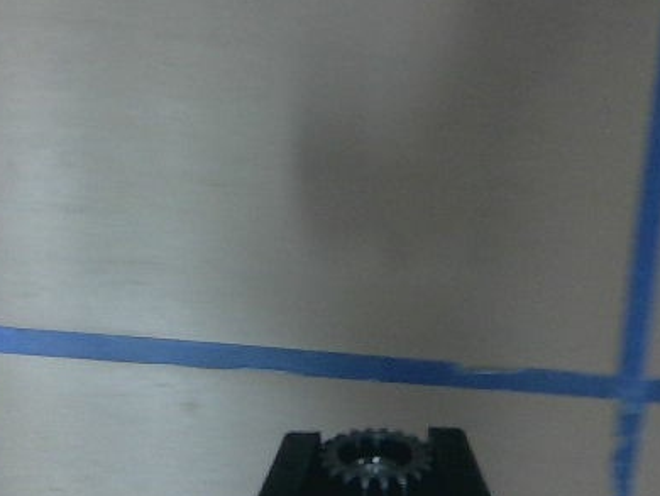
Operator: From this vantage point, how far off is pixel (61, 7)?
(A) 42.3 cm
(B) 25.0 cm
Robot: B
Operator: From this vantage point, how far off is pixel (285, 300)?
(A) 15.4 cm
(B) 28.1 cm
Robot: B
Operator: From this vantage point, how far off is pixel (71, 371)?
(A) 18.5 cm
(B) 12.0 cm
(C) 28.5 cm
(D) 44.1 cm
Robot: C
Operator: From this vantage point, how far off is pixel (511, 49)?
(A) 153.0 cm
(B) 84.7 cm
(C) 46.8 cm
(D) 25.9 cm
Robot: D
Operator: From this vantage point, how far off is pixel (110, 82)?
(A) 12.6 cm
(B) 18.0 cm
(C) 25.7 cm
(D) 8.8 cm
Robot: C
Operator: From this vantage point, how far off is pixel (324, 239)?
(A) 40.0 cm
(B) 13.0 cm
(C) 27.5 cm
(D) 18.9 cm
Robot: C
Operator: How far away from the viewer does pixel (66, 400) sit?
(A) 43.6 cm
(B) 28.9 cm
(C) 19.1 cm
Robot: B
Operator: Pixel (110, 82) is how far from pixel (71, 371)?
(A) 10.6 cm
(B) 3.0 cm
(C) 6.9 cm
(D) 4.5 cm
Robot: A
